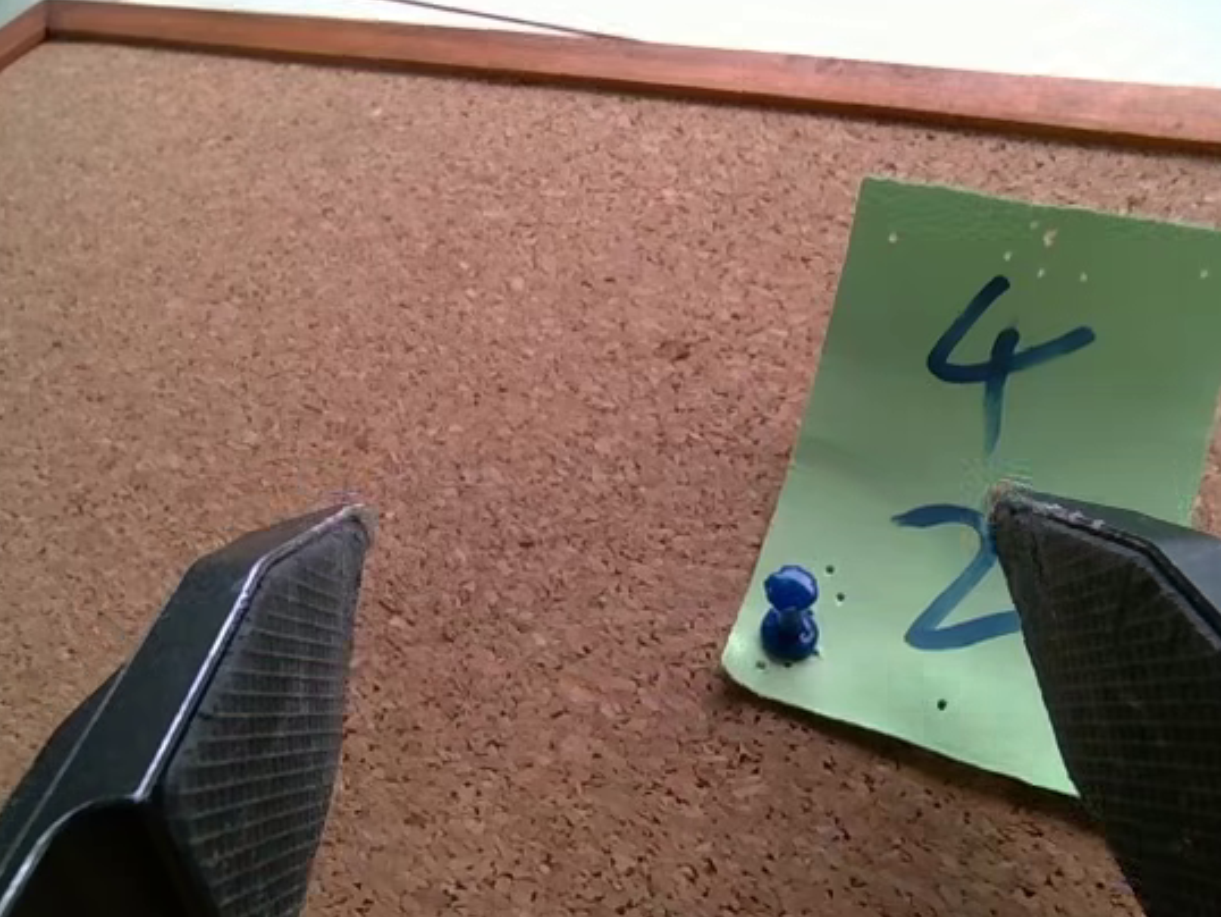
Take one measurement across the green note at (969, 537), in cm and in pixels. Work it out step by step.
Real size ≈ 7.3 cm
Opposite edges: (908, 740), (1069, 210)
Size in the image = sqrt((1069 - 908)^2 + (740 - 210)^2) = 554 px
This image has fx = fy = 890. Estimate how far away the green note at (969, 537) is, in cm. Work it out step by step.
Depth = focal length * real size / size in the image = 890 * 7.3 / 554 = 11.7 cm
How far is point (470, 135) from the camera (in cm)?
20.2
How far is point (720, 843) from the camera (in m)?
0.103
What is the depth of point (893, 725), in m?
0.108
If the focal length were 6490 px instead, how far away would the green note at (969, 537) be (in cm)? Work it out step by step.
Depth = focal length * real size / size in the image = 6490 * 7.3 / 554 = 85.5 cm
